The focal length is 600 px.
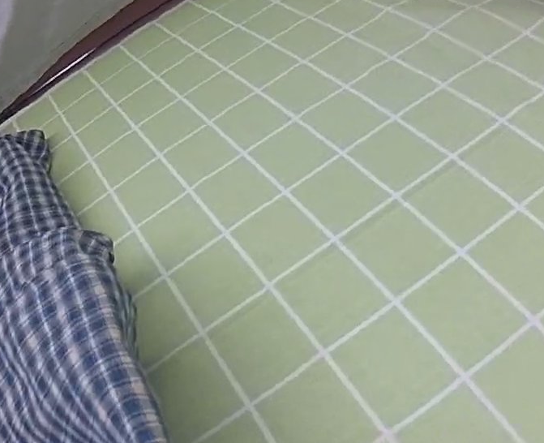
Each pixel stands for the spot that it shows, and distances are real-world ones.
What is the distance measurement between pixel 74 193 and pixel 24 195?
4.3 centimetres

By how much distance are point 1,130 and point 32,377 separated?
1.074ft

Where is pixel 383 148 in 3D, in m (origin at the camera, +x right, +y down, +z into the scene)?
(0.060, -0.040, 0.318)

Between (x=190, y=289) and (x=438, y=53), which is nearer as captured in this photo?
(x=190, y=289)

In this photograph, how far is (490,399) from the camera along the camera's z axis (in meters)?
0.211

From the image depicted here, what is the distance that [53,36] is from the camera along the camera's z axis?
48.4 centimetres

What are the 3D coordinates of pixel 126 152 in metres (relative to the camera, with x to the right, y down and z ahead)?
(-0.096, -0.048, 0.396)

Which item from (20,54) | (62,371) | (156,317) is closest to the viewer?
(62,371)

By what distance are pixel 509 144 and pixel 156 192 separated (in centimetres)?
20.1

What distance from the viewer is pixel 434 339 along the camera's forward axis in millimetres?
236

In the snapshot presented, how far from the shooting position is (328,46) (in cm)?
40.0

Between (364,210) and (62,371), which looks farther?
(364,210)

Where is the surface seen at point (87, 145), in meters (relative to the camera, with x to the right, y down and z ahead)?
(-0.131, -0.058, 0.422)

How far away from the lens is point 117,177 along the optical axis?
0.381m

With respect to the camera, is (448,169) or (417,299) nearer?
(417,299)

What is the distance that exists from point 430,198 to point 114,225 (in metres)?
0.182

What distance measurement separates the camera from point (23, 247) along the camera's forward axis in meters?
0.294

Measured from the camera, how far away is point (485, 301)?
240 millimetres

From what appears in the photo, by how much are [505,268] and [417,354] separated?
2.18 inches

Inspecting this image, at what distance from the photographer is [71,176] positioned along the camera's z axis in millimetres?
403

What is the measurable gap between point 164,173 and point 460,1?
0.779ft

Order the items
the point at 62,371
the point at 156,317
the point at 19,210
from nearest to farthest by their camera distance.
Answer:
the point at 62,371 < the point at 156,317 < the point at 19,210

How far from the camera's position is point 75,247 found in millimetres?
274
